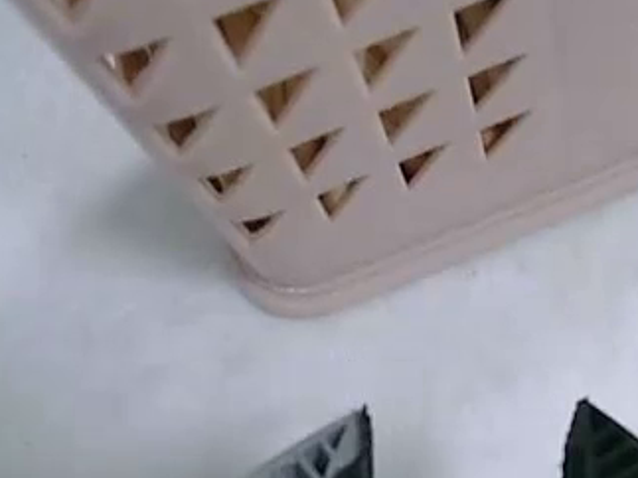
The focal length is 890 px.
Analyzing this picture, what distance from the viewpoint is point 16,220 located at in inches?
8.81

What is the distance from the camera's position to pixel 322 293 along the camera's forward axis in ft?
0.602

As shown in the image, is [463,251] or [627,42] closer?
[627,42]

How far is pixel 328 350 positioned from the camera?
0.182 metres

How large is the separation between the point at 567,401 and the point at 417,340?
0.106 ft

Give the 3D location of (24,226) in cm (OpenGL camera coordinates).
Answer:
(-6.9, 0.3, -22.2)

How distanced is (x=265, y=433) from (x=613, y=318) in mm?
72

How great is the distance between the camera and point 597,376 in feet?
0.532

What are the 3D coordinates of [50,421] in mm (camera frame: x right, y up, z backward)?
(-56, -38, -194)

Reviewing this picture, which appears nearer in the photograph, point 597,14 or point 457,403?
point 597,14

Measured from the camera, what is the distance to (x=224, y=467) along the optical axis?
17.7cm

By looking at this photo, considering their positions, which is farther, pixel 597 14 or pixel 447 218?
pixel 447 218

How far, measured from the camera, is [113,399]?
7.56 inches

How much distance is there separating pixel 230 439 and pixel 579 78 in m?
0.097

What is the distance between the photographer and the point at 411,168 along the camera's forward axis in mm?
158

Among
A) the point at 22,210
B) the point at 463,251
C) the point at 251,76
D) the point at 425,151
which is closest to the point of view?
the point at 251,76

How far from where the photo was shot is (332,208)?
16.2 centimetres

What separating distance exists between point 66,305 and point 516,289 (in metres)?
0.101

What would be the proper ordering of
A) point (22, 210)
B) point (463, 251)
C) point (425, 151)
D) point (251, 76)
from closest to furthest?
point (251, 76), point (425, 151), point (463, 251), point (22, 210)

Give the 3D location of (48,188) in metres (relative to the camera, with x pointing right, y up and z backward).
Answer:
(-0.065, 0.012, -0.226)

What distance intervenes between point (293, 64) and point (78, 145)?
118 mm

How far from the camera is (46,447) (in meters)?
0.191

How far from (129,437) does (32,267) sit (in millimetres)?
52
